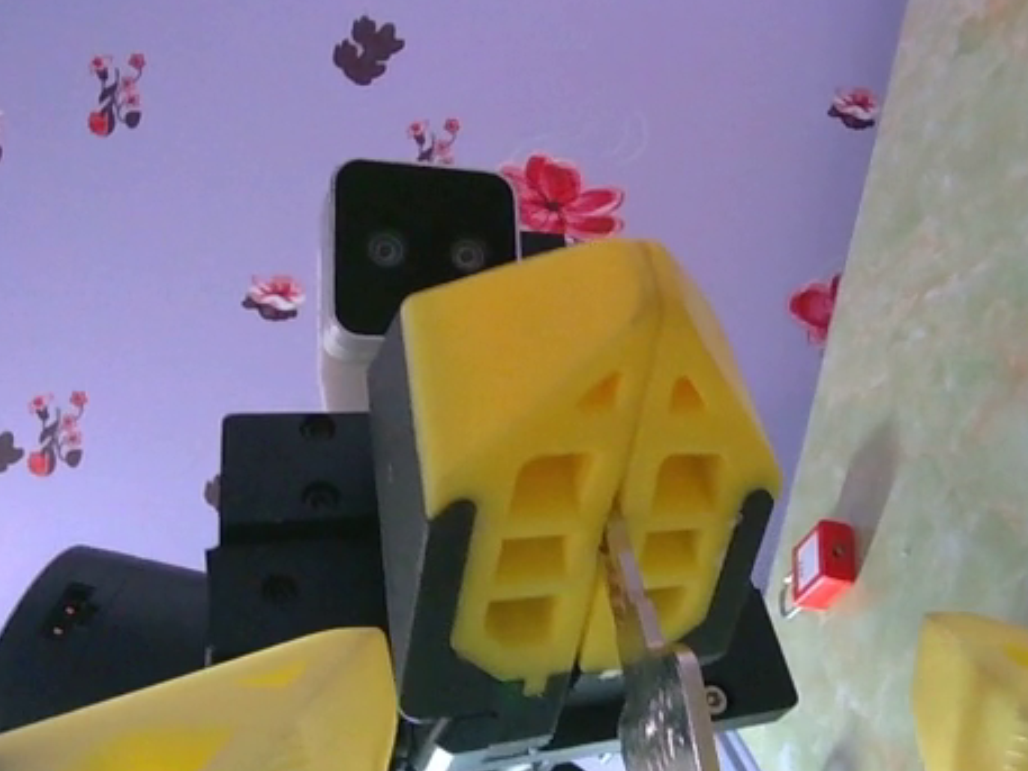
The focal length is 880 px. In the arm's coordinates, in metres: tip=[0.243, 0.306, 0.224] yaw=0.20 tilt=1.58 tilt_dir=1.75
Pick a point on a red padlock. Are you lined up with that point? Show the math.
Red padlock: pixel (822, 560)
Where the gripper would land, going straight down: (678, 670)
Offset right in the picture ≈ -0.220 m (as if seen from straight overhead; perspective puts the point's pixel right of the landing spot)
Offset up in the picture ≈ 0.344 m
Picture right, in the arm's axes = (cos(yaw), sin(yaw)) = (cos(0.20), sin(0.20)) = (0.980, 0.199)
Picture up, in the arm's axes = (-sin(yaw), cos(yaw)) = (-0.199, 0.980)
Move = offset right * picture right + offset up * picture up = -0.220 * (0.980, 0.199) + 0.344 * (-0.199, 0.980) = (-0.284, 0.293) m
Target = tip + move = (0.243, 0.306) + (-0.284, 0.293) = (-0.041, 0.599) m
Length of the move = sqrt((-0.284)^2 + 0.293^2) = 0.408 m
Lined up (within 0.02 m)? 0.408 >= 0.02, so no
